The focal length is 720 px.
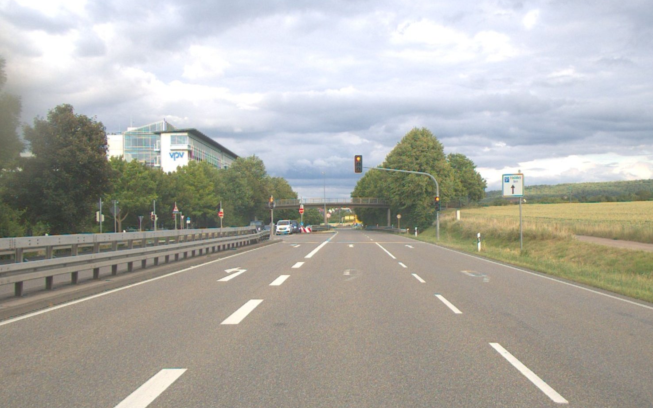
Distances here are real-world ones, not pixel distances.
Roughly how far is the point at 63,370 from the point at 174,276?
1199 cm

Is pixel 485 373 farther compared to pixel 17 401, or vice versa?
pixel 485 373

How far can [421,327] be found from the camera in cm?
1010

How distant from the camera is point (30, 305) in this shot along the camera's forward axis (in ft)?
39.6

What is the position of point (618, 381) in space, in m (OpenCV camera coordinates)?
(2.81, 1.62, 6.72)

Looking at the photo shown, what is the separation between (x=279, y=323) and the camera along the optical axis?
423 inches

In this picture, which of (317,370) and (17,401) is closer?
(17,401)

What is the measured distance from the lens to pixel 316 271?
21432mm

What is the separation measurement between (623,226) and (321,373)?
36.1m

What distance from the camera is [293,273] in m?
20.4

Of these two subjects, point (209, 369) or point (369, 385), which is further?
point (209, 369)

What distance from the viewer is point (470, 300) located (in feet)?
45.1

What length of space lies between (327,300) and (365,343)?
4.91 m

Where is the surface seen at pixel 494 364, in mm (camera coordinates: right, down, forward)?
(1790, 1632, 7501)

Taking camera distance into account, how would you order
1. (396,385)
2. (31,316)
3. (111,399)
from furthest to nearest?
(31,316) > (396,385) > (111,399)

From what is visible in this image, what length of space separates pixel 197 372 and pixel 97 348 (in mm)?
2014

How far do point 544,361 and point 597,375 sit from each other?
890 millimetres

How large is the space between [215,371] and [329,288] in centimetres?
882

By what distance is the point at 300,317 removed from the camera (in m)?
11.1

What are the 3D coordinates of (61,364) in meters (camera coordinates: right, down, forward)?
(-2.79, 1.62, 7.68)

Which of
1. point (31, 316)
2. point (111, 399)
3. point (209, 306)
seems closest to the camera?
point (111, 399)

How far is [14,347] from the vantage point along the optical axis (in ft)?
28.6

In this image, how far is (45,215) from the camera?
4687cm
